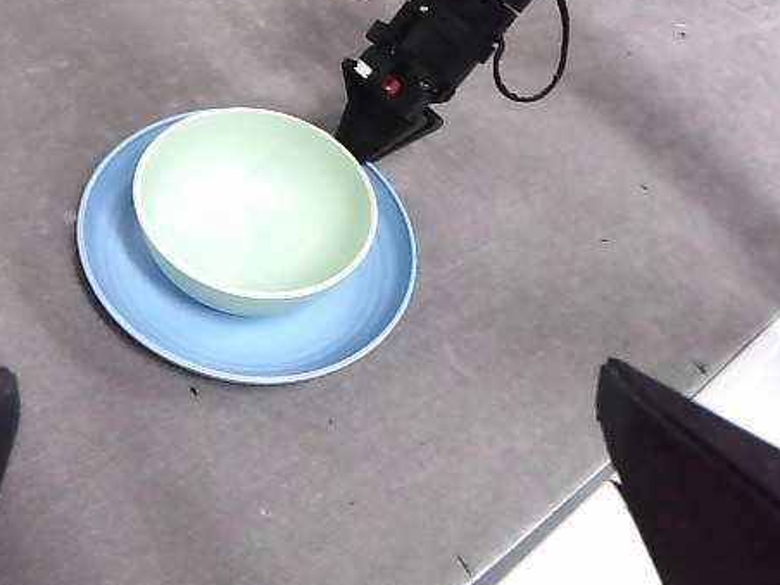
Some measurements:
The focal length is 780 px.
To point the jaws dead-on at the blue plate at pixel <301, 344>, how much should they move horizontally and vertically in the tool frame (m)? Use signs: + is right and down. -0.007, 0.160
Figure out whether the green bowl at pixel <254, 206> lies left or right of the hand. left
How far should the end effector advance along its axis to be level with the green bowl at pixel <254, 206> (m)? 0.358
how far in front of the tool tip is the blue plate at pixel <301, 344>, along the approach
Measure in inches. 10.9
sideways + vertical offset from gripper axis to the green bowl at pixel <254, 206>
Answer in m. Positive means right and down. -0.037, 0.108
